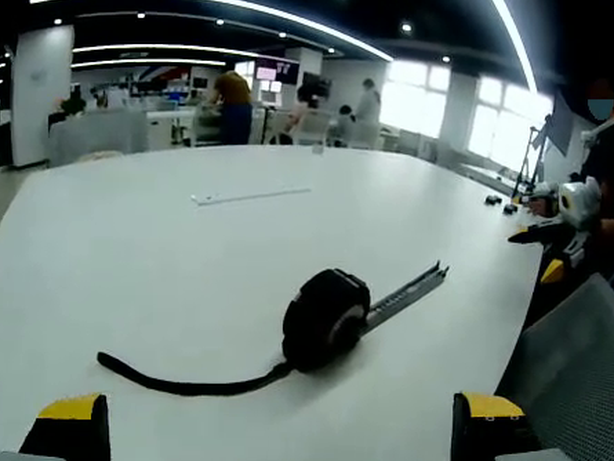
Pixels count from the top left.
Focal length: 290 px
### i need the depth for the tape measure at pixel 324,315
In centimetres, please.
Approximately 22.7 cm.

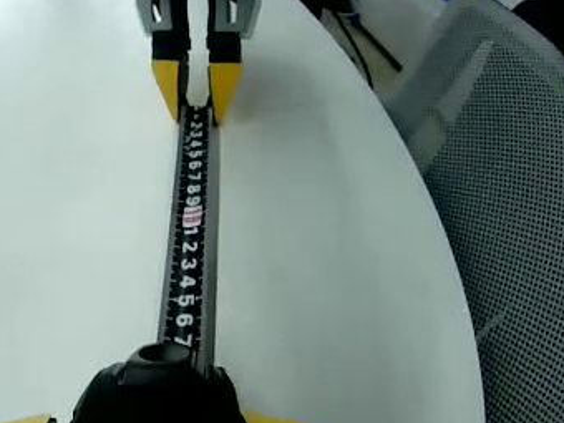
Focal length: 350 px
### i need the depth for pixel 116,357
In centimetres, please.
Approximately 13.8 cm.

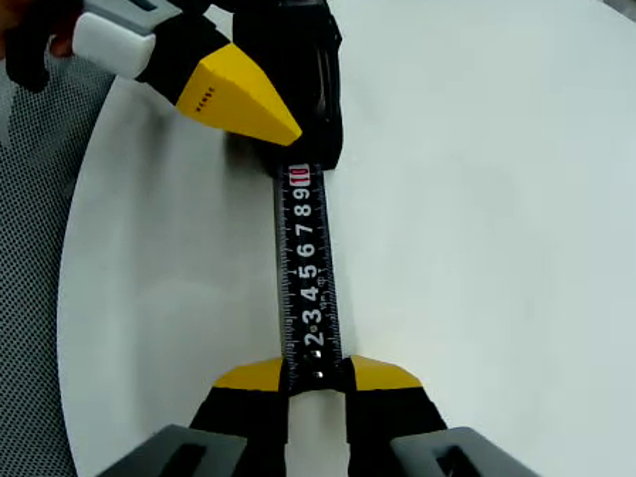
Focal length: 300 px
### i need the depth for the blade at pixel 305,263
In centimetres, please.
Approximately 12.8 cm.

